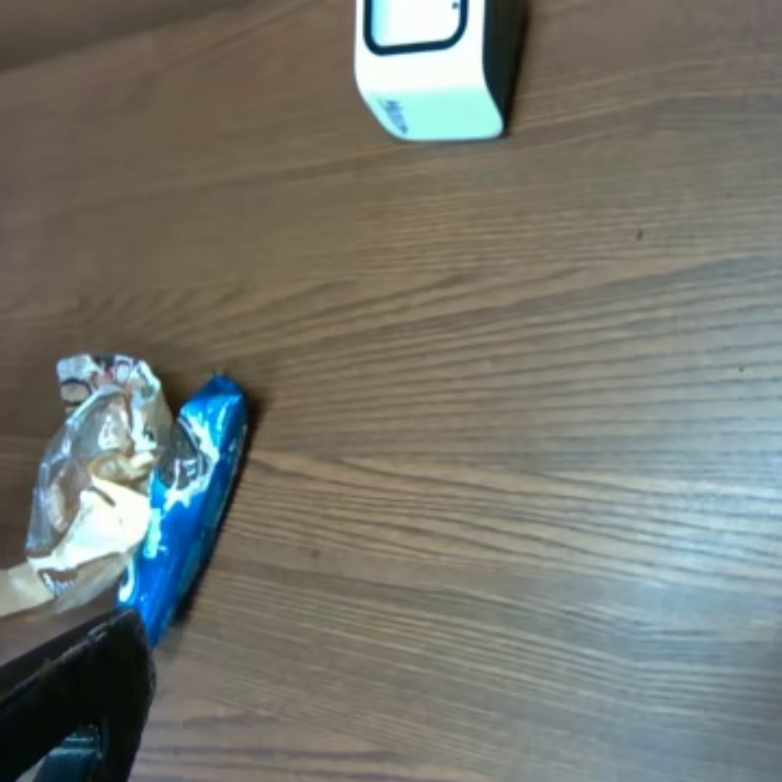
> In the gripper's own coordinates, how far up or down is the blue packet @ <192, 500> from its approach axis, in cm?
18.5 centimeters down
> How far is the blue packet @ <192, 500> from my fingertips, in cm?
41.1 centimeters
